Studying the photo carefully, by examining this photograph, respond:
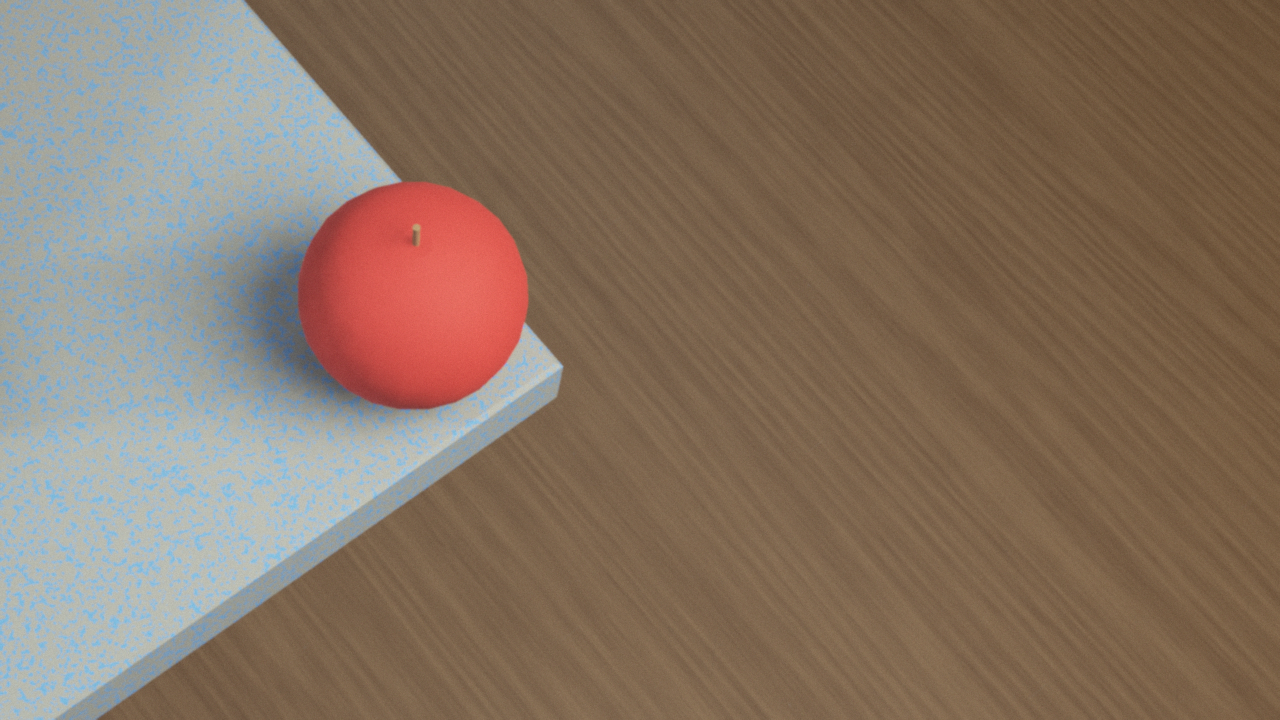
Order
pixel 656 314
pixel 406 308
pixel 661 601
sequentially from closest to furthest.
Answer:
pixel 406 308, pixel 661 601, pixel 656 314

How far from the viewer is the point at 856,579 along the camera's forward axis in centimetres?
166.4

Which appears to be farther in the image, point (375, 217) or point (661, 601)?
point (661, 601)

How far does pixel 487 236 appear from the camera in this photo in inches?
23.79

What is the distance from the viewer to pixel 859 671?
1.625m

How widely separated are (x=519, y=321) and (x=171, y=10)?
0.682 feet

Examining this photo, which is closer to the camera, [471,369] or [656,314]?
[471,369]

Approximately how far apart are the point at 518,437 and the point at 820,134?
0.469 meters

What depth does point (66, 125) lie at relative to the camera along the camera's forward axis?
677 millimetres

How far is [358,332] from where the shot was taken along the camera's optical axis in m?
0.590

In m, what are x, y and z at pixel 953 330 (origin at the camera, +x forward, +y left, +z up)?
(1.795, -0.309, 0.029)

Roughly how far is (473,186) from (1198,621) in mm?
806

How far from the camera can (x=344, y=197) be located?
0.679 m

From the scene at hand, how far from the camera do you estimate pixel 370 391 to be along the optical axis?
606 millimetres

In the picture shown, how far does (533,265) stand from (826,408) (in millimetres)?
315

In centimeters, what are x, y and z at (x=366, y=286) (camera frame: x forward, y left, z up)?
(58.8, 8.8, 2.4)

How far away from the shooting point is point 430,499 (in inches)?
64.74

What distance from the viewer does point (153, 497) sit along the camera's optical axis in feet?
2.026

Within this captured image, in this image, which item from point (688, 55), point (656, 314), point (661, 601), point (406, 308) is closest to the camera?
point (406, 308)

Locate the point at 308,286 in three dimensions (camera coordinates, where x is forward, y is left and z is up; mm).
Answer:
(602, 110, 24)

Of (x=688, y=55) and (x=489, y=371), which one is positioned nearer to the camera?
(x=489, y=371)

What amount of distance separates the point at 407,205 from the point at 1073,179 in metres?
1.405

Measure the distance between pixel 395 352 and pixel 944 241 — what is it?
131.3 cm
